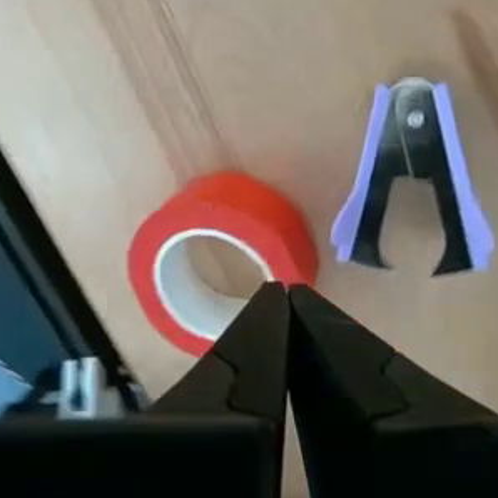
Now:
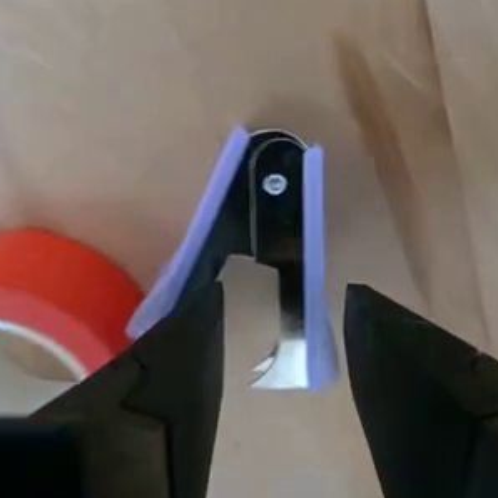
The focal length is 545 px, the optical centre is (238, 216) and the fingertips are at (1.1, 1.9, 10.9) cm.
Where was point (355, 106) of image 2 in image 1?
[468, 59]
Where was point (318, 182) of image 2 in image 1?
[449, 114]
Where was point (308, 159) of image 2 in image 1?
[437, 96]
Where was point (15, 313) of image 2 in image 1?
[220, 223]
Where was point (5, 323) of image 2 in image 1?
[212, 231]
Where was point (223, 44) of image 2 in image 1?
[366, 24]
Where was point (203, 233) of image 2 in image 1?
[370, 162]
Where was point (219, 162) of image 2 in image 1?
[373, 111]
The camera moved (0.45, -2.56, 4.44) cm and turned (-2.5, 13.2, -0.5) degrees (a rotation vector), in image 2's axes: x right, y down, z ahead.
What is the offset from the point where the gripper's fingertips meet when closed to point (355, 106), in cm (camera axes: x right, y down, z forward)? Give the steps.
Same point in image 1: (468, 59)
Lens distortion: small
With the camera's turn undone = (468, 59) rotated by (2.5, -13.2, 0.5) degrees = (334, 46)
Parallax in y = 46 − 106 = -60 px
Pixels from centre = 46 − 216 = -170 px
Depth = (focal length × move down − pixels from centre × move ahead) ÷ parallax = (545 × (-2.56) − (-170) × 4.44) ÷ (-60) = (-1395.2 − (-754.8)) ÷ (-60) = -640.4 ÷ (-60) = 10.7 cm
Right of the camera = (x − centre x) × depth ÷ focal length = (355 − 238) × 10.7 ÷ 545 = 2.3 cm
Down from the camera = (y − centre y) × depth ÷ focal length = (106 − 216) × 10.7 ÷ 545 = -2.2 cm
Offset = (right, down, depth) − fingertips = (2.3, -2.2, 10.7) − (1.1, 1.9, 10.9) = (1.2, -4.1, -0.2) cm
Is that point where the fingertips would close? no
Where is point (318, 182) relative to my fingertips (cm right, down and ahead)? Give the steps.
Same point in image 1: (449, 114)
Lens distortion: small
With the camera's turn undone = (449, 114) rotated by (2.5, -13.2, 0.5) degrees = (316, 97)
Parallax in y = 97 − 182 = -85 px
Pixels from centre = 97 − 216 = -119 px
Depth = (focal length × move down − pixels from centre × move ahead) ÷ parallax = (545 × (-2.56) − (-119) × 4.44) ÷ (-85) = (-1395.2 − (-528.36)) ÷ (-85) = -866.84 ÷ (-85) = 10.2 cm
Right of the camera = (x − centre x) × depth ÷ focal length = (318 − 238) × 10.2 ÷ 545 = 1.5 cm
Down from the camera = (y − centre y) × depth ÷ focal length = (182 − 216) × 10.2 ÷ 545 = -0.6 cm
Offset = (right, down, depth) − fingertips = (1.5, -0.6, 10.2) − (1.1, 1.9, 10.9) = (0.4, -2.5, -0.7) cm
Is that point where the fingertips would close? no
